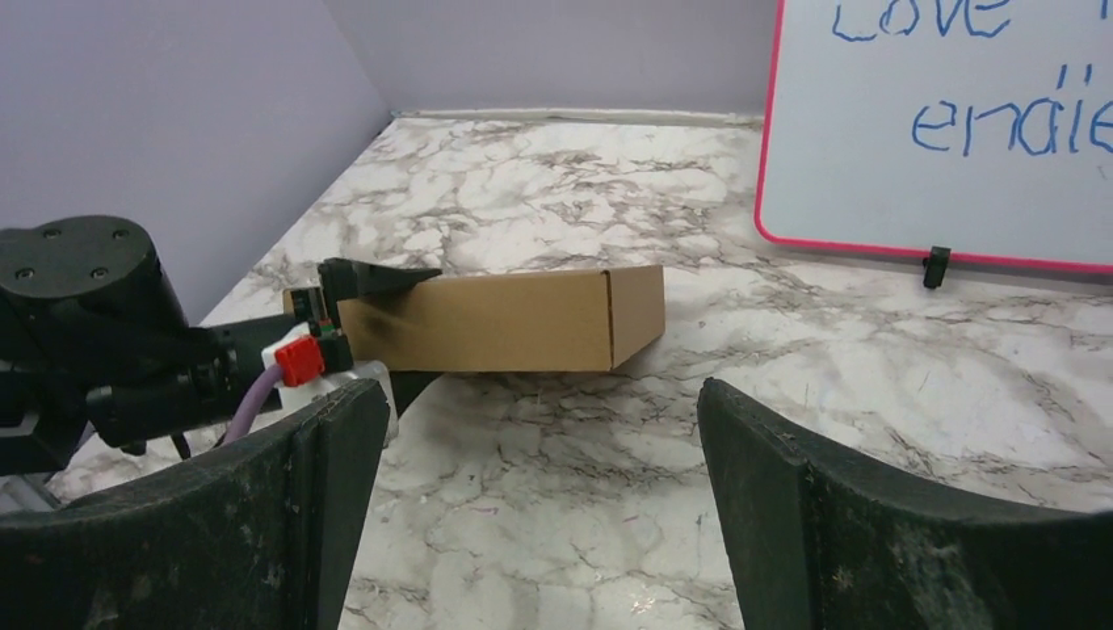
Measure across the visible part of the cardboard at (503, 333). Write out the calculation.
Actual size ~ 6.1 cm
Edge pixels: (500, 276), (505, 371)
Apparent size = sqrt((505 - 500)**2 + (371 - 276)**2) = 95 px
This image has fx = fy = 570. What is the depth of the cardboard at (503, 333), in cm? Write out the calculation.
Depth = focal length * actual size / apparent size = 570 * 6.1 / 95 = 36.6 cm
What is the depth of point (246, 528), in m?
0.08
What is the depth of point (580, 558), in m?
0.42
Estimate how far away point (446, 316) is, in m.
0.38
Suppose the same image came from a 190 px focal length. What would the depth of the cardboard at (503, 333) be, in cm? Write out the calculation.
Depth = focal length * actual size / apparent size = 190 * 6.1 / 95 = 12.2 cm
